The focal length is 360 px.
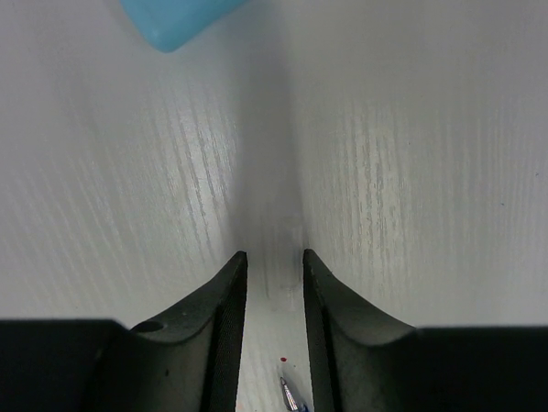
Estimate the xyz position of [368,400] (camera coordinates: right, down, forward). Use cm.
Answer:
(1.3, 2.7, 4.9)

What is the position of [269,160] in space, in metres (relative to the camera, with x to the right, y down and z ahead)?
(-0.002, -0.017, 0.134)

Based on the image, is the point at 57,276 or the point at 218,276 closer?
the point at 218,276

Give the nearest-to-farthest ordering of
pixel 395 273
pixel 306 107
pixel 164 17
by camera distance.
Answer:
pixel 164 17
pixel 306 107
pixel 395 273

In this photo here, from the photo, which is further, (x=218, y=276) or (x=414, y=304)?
(x=414, y=304)

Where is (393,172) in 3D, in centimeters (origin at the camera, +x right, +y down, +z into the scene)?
(4.5, -1.2, 13.5)

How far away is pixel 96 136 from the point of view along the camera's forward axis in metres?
0.132

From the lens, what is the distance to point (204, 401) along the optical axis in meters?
0.066

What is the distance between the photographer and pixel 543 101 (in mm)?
125

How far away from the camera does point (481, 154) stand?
13.2cm

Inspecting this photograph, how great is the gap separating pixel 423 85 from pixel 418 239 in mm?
60

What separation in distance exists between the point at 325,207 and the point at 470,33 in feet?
0.250

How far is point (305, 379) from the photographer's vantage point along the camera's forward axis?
175mm

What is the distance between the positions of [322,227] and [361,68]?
0.060 metres

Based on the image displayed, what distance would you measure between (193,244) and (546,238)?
14.5 cm

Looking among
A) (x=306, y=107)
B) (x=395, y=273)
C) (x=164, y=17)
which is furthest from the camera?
(x=395, y=273)

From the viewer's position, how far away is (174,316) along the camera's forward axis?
82mm

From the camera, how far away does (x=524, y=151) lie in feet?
0.431

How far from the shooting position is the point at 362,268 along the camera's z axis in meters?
0.151

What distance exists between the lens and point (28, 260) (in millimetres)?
152

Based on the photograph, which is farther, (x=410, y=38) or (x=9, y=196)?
(x=9, y=196)

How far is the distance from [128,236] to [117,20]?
0.079 meters

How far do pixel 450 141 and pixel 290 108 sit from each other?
0.197 ft
